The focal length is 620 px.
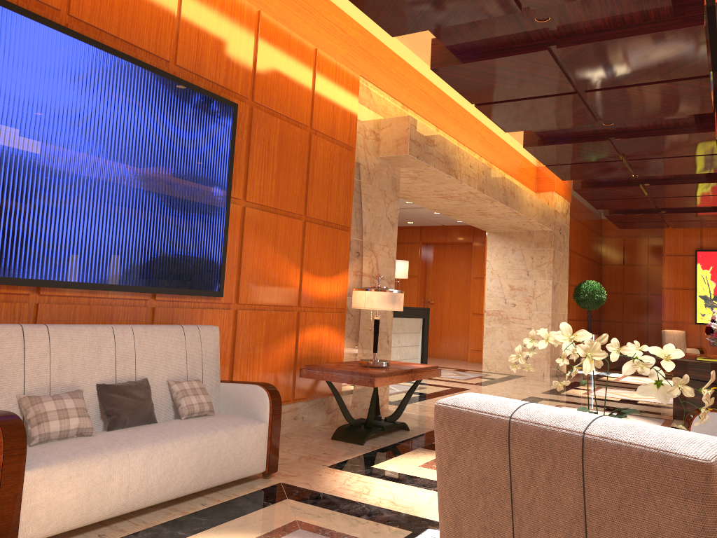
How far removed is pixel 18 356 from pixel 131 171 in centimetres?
133

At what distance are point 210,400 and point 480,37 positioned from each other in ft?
11.6

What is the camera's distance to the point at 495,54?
529cm

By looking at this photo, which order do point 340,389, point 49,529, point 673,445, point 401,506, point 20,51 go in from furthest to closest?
point 340,389
point 401,506
point 20,51
point 49,529
point 673,445

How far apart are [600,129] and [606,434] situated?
7.11 meters

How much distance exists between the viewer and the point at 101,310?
3724 mm

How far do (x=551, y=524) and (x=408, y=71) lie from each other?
6.73 metres

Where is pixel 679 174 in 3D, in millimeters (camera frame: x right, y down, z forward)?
(4888, -1056, 9446)

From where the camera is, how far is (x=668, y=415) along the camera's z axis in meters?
7.59

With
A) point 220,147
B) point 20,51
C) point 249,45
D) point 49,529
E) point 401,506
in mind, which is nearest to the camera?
point 49,529

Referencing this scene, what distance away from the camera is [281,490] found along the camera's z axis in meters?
3.71

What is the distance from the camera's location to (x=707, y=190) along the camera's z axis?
32.9 ft

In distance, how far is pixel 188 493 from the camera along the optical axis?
334cm

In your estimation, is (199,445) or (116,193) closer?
(199,445)

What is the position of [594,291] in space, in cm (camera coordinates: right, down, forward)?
(504, 102, 1327)

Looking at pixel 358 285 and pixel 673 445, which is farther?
pixel 358 285

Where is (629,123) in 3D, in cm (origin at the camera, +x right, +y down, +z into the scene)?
(312, -138, 713)

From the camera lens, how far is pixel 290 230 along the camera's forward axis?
532 centimetres

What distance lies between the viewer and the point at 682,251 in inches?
583

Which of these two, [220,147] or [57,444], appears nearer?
[57,444]

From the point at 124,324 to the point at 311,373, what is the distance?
1.87 metres

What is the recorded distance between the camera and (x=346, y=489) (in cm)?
382

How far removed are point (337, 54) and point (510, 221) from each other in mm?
5856
